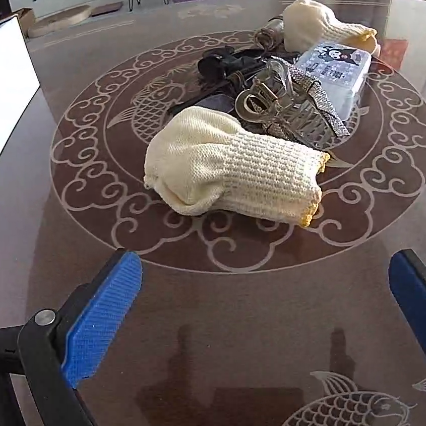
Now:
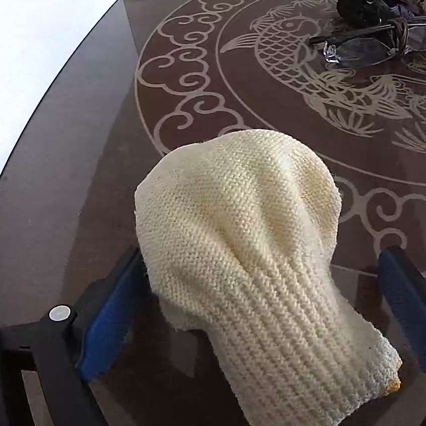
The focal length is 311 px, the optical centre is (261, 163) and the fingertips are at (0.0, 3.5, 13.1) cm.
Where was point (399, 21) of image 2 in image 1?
[233, 75]
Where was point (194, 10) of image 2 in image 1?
[91, 94]
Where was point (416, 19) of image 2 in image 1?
[259, 65]
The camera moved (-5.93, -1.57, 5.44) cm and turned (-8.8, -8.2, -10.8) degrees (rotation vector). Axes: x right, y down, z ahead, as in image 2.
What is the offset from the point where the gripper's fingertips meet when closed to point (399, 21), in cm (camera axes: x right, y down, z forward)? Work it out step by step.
In image 1: (233, 75)
Lens distortion: too large to triangulate
Estimated depth ≈ 18.1 cm
Right of the camera ≈ 9.5 cm
Down from the camera ≈ -9.7 cm
From the fingertips = (right, down, depth) - fingertips = (9.5, -9.7, 18.1) - (0.0, 3.5, 13.1) = (9.5, -13.2, 5.0) cm
If I closed now, would that point be between the fingertips? no
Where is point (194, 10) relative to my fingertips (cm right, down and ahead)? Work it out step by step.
In image 1: (91, 94)
Lens distortion: too large to triangulate
Estimated depth ≈ 23.6 cm
Right of the camera ≈ -5.7 cm
Down from the camera ≈ -13.0 cm
From the fingertips = (right, down, depth) - fingertips = (-5.7, -13.0, 23.6) - (0.0, 3.5, 13.1) = (-5.7, -16.5, 10.5) cm
If I closed now, would that point be between the fingertips? no
